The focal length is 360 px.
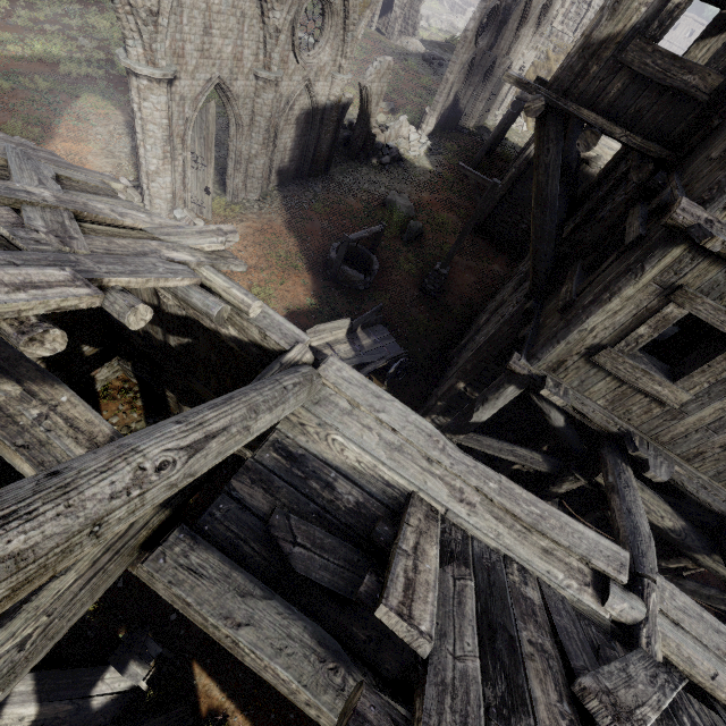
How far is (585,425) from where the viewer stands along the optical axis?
8.68m

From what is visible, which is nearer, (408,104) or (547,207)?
(547,207)

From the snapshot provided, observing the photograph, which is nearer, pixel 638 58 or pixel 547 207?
pixel 638 58

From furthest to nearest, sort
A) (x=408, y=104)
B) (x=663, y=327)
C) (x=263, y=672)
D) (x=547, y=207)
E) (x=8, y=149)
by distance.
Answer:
(x=408, y=104), (x=547, y=207), (x=663, y=327), (x=8, y=149), (x=263, y=672)

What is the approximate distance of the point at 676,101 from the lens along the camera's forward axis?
5289mm

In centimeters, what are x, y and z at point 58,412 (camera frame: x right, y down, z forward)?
(-279, 45, 332)

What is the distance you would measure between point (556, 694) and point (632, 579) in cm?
249

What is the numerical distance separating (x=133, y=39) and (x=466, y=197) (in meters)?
16.8

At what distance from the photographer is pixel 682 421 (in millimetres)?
5434

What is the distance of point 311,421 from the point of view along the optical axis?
13.7ft

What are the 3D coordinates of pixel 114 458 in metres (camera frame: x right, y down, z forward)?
(-1.27, 0.49, 1.85)

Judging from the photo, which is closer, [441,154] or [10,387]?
[10,387]

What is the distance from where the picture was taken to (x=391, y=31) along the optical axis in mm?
37156

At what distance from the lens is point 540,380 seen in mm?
6059

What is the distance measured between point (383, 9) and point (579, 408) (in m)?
51.7

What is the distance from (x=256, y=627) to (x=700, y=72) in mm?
8460

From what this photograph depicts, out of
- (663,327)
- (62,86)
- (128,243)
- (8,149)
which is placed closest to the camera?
(128,243)

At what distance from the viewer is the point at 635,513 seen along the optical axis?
4910 millimetres

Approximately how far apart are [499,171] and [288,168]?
15.9m

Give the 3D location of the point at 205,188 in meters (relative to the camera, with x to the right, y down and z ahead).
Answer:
(-5.47, -6.06, 12.63)

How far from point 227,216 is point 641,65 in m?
12.7

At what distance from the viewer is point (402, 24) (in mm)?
39156

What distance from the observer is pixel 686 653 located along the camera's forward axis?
386cm
